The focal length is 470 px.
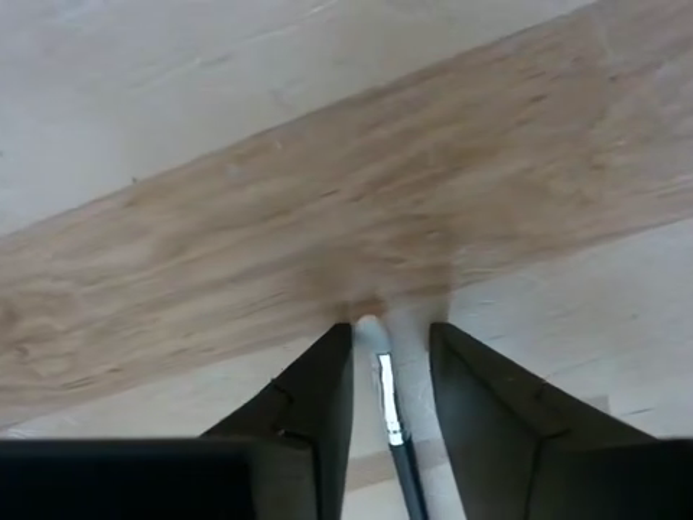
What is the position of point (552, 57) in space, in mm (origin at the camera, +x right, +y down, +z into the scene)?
(36, -36, 81)

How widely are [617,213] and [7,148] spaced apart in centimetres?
12.2

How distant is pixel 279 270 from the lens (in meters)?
0.103

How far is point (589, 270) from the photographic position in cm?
10.1

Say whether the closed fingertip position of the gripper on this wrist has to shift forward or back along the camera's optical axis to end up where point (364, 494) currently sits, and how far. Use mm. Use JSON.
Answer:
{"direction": "forward", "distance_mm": 29}

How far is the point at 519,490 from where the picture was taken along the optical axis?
6.2cm

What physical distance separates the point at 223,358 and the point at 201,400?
0.052 feet

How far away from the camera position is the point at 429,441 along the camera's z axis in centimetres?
12.7

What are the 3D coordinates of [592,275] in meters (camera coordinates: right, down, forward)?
(0.054, 0.003, 0.102)

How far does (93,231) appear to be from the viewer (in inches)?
3.91

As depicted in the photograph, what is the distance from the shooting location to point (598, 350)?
0.111m

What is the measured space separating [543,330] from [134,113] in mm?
99

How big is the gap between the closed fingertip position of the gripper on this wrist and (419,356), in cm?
0.8

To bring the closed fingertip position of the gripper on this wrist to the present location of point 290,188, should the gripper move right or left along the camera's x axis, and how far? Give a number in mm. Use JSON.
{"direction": "left", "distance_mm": 23}

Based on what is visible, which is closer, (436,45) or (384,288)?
(436,45)

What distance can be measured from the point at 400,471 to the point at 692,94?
11.2cm

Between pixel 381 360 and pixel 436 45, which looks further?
pixel 381 360

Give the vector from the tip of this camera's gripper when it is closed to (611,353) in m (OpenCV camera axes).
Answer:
(0.052, 0.003, 0.003)

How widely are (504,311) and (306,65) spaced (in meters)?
0.067

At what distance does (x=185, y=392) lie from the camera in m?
0.120

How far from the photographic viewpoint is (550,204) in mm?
94

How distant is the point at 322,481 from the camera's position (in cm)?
6.1

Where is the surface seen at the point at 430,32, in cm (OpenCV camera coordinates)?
(1.5, -3.9, 8.0)

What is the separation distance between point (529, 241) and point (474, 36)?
0.042 m
